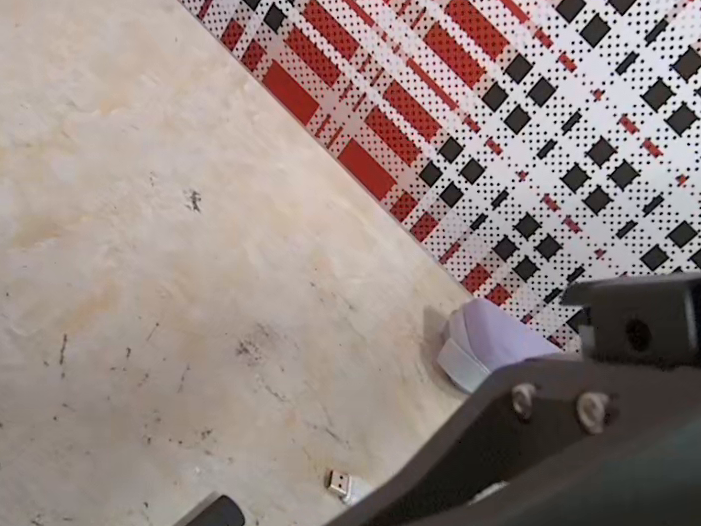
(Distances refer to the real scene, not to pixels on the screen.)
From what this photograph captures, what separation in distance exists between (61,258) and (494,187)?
45.1cm

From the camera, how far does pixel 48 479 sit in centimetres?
31.1

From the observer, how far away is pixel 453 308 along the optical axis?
631 mm

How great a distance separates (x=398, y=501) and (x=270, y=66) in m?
0.688

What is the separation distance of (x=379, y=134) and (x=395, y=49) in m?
0.084

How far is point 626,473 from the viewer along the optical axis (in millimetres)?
102

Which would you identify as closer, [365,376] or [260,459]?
[260,459]

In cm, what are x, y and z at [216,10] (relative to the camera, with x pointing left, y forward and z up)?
(14.4, 76.3, 25.6)

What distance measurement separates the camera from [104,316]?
1.268 feet

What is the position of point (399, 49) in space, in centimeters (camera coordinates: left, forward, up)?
(-5.2, 69.9, 20.1)

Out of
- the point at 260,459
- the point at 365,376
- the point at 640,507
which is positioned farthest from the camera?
the point at 365,376

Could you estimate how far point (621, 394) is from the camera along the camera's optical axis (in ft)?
0.400

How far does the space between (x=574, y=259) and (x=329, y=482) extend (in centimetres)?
40.5

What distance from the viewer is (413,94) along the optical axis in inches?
27.90

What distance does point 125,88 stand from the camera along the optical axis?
0.538 meters

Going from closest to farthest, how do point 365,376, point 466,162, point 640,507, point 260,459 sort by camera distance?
point 640,507, point 260,459, point 365,376, point 466,162

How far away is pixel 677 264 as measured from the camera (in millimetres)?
658

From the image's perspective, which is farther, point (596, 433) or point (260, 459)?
point (260, 459)

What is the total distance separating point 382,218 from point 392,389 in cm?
20.1

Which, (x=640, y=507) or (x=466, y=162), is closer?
(x=640, y=507)

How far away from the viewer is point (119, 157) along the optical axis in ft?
1.581

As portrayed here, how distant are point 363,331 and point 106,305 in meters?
0.201

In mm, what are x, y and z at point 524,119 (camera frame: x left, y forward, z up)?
(-175, 672, 131)
